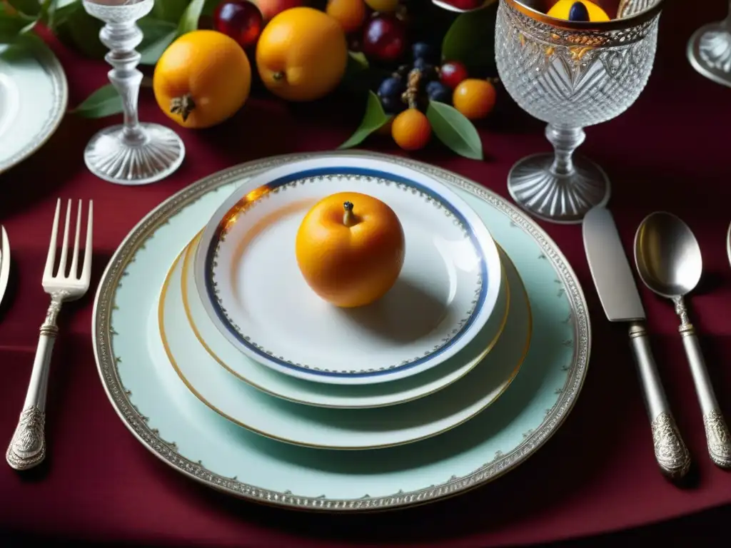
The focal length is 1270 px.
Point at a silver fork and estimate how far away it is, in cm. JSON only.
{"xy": [60, 293], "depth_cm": 82.9}
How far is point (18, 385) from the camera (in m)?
0.78
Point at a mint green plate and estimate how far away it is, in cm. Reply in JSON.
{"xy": [333, 469], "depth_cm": 72.7}
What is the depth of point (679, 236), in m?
0.89
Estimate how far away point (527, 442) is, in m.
0.74
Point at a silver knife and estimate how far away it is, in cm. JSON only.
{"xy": [634, 315], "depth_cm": 82.8}
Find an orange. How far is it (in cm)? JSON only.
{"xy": [350, 249], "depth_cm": 75.7}
